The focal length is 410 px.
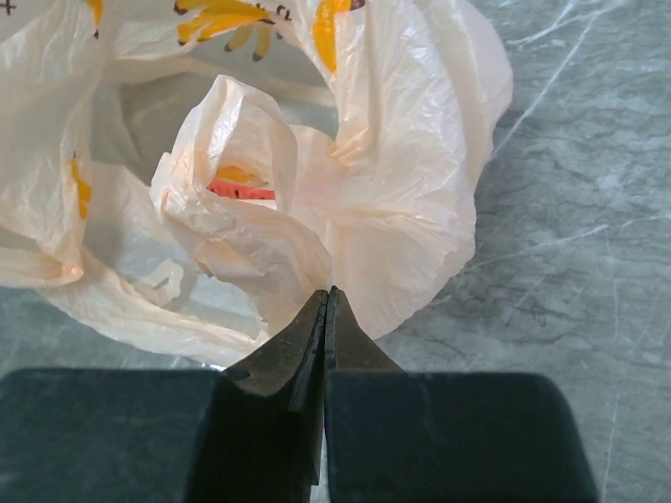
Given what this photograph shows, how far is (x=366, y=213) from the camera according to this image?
18.0cm

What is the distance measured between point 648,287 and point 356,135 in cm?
20.1

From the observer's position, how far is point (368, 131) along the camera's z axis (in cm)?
18.2

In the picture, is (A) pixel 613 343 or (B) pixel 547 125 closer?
(A) pixel 613 343

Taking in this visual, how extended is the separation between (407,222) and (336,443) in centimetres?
15.0

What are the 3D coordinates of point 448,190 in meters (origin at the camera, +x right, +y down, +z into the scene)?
(0.043, -0.024, 0.169)

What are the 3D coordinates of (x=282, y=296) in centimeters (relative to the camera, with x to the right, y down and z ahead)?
(-2.3, 1.7, 15.3)

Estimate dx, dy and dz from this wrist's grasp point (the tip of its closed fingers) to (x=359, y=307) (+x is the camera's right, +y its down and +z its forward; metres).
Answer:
(0.012, 0.007, 0.033)

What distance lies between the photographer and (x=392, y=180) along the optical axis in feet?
0.586

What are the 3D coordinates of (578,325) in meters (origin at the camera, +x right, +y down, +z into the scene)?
(0.142, 0.046, 0.248)

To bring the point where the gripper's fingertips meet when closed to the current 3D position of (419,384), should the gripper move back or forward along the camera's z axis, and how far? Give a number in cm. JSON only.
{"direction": "back", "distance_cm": 11.6}

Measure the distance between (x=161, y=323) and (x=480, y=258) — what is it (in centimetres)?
20.4

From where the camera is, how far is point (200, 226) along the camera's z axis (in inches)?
5.62

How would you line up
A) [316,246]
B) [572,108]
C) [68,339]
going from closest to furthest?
1. [316,246]
2. [572,108]
3. [68,339]

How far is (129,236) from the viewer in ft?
0.935

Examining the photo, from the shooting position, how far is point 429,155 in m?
0.172

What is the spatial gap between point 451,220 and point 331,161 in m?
0.059

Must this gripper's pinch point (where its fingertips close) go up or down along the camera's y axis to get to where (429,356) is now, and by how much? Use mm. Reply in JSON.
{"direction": "down", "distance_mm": 50}

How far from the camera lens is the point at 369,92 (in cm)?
17.9

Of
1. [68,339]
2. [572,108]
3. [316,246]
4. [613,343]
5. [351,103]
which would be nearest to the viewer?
[316,246]

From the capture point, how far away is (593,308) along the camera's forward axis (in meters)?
0.248

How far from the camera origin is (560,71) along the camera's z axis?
0.281 m

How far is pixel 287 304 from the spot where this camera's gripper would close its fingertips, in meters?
0.016

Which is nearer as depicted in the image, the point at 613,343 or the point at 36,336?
the point at 613,343

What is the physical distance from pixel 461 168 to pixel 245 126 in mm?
88

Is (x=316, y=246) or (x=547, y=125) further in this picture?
(x=547, y=125)
